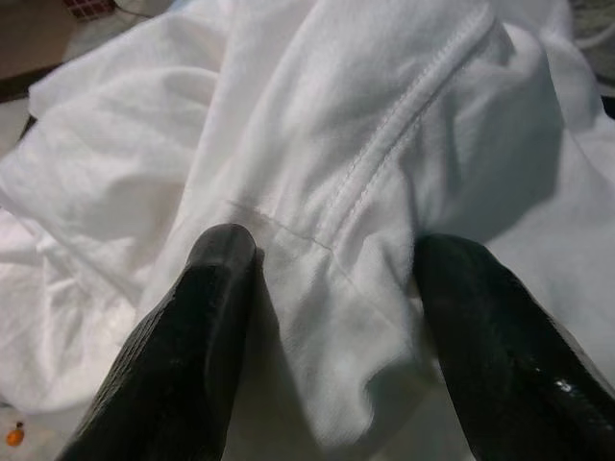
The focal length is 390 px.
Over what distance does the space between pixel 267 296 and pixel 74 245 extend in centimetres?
11.0

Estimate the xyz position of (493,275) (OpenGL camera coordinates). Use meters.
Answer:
(0.036, -0.009, -0.075)

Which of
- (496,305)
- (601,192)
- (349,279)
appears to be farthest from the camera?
(601,192)

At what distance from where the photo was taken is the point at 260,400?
0.276 feet

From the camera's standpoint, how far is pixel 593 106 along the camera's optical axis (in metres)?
0.143

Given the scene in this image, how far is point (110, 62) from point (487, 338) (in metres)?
0.162

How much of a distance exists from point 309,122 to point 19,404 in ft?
0.732

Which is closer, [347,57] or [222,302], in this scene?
[222,302]

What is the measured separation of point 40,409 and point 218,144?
0.184 metres

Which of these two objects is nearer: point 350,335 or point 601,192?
point 350,335

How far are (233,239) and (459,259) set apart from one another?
48 millimetres

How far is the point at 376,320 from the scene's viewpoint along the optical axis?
0.084 metres

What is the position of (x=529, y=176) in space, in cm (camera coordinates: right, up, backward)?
(6.5, 1.6, -11.5)

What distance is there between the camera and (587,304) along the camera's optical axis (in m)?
0.100

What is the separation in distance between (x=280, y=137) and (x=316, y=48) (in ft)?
0.083

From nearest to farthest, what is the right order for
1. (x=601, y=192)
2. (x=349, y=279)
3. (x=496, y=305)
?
(x=496, y=305) < (x=349, y=279) < (x=601, y=192)

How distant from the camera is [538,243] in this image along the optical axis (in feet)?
0.360

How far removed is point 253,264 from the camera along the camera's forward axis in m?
0.088

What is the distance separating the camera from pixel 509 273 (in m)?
0.076

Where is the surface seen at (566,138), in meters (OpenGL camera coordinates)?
(0.082, 0.029, -0.123)

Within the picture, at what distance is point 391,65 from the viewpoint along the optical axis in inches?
3.78

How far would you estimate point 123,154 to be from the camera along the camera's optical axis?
13.8 cm

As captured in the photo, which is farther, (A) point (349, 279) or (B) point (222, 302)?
(A) point (349, 279)
